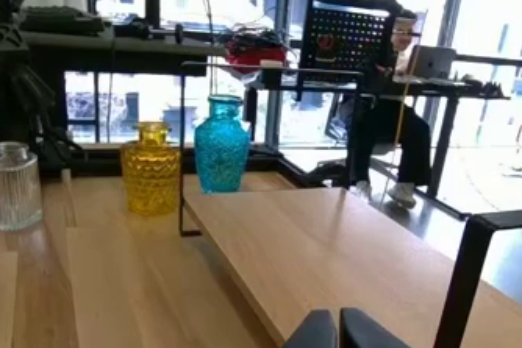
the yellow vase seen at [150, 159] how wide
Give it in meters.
It measures about 0.065 m.
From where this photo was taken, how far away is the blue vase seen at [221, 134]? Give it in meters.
Estimated at 0.635 m.
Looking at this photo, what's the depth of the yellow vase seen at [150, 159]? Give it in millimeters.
About 588 mm from the camera.
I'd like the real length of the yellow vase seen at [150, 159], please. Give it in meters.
Roughly 0.114 m.
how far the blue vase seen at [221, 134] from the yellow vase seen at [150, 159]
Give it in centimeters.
About 9.7 cm.
